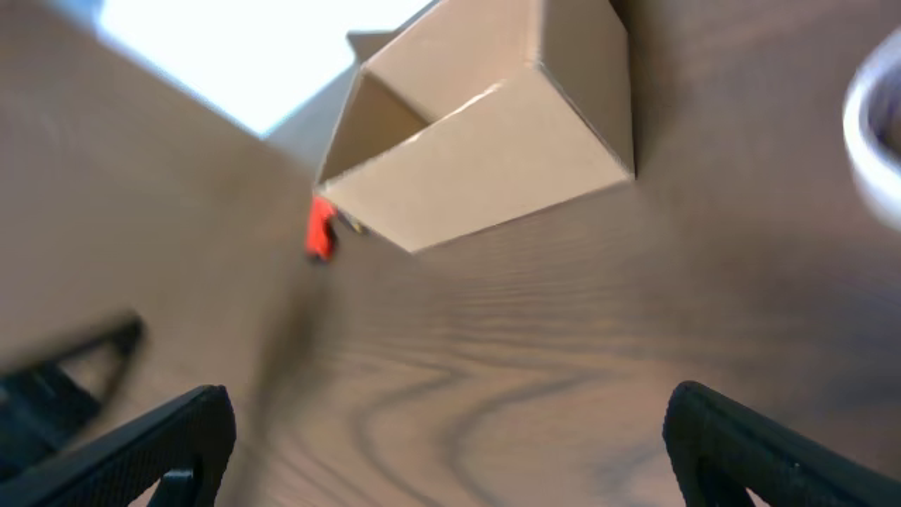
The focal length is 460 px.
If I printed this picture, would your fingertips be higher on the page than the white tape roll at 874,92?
No.

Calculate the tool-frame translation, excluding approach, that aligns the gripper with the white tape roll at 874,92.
6.4 inches right, 2.1 inches up.

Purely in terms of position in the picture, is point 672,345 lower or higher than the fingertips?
Higher.

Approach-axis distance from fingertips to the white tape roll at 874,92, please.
Approx. 4.4 inches.

